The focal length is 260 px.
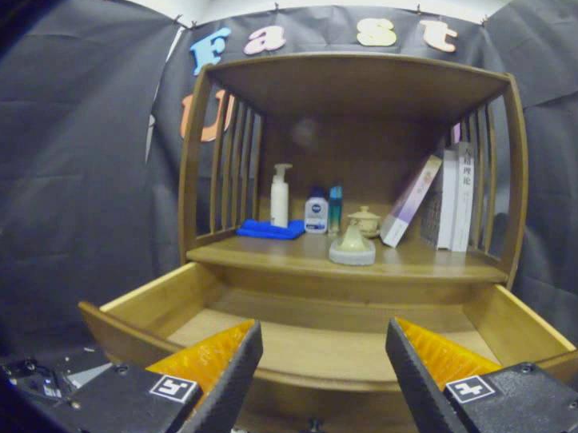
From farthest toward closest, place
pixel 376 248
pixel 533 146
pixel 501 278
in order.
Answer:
pixel 533 146 → pixel 376 248 → pixel 501 278

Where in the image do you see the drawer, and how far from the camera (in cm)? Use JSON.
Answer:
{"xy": [334, 351], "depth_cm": 30.2}

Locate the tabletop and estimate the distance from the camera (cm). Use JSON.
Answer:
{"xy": [431, 260], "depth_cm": 39.6}

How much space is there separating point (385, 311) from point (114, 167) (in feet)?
3.944

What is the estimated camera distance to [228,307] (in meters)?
0.428

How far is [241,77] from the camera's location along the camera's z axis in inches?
16.57

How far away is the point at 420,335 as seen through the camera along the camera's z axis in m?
0.108

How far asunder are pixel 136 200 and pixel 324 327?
1101 millimetres

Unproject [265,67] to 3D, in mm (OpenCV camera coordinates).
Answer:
(-52, -299, 378)

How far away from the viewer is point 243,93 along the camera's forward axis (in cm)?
50.2

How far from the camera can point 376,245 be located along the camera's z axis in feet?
1.717

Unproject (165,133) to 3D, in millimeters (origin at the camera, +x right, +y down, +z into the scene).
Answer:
(-631, -473, 1119)

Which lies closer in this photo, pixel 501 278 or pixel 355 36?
pixel 501 278

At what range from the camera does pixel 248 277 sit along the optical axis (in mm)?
490

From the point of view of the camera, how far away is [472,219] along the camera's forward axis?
1.462ft

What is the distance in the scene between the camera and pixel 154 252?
1.187 metres

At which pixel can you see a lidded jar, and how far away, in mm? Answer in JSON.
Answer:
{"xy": [364, 220], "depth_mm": 602}

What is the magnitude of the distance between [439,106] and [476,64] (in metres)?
0.752

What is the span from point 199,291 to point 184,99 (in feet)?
3.796

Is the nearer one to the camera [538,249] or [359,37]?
[538,249]
